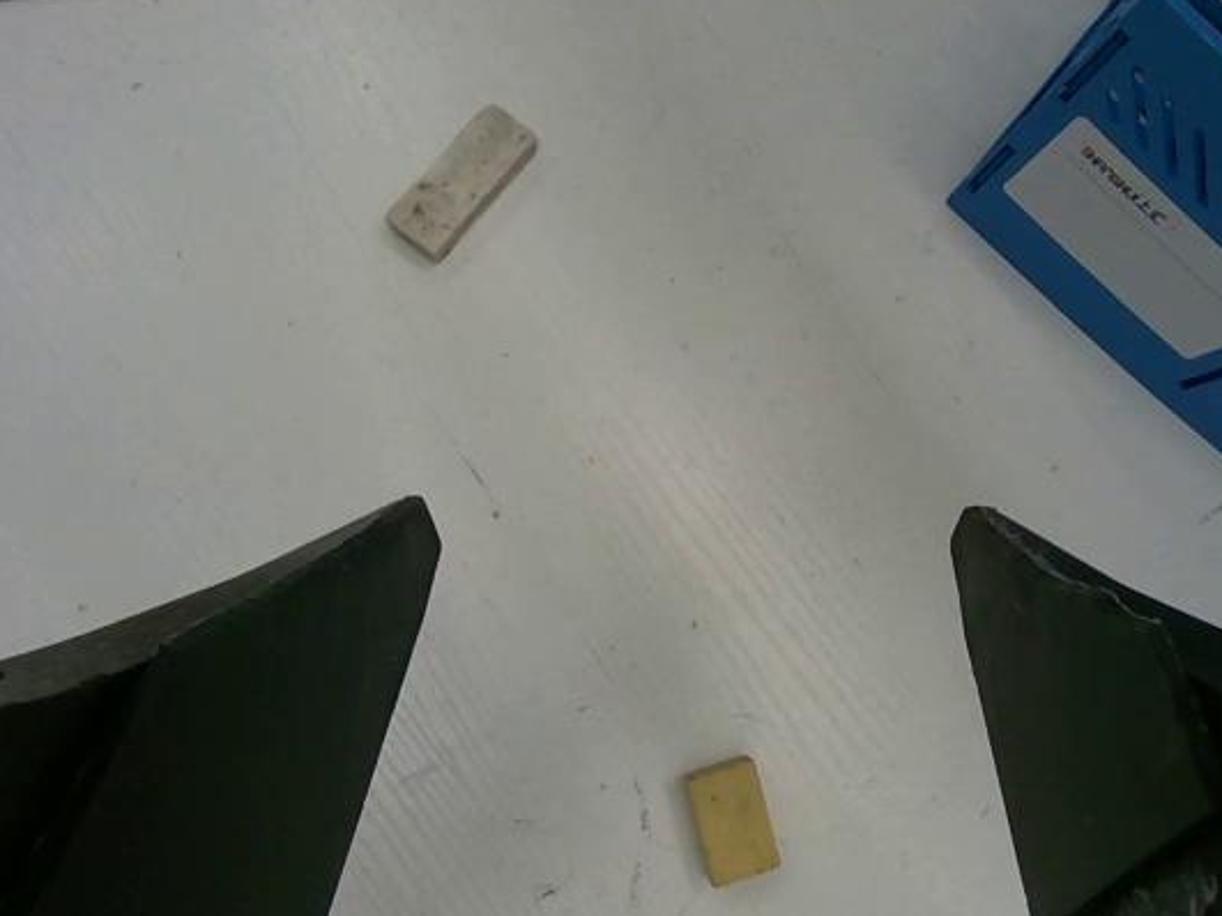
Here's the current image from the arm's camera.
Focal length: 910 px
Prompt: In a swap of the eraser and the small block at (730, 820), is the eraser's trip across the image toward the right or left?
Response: right

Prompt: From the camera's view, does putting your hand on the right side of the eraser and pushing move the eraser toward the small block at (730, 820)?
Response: no

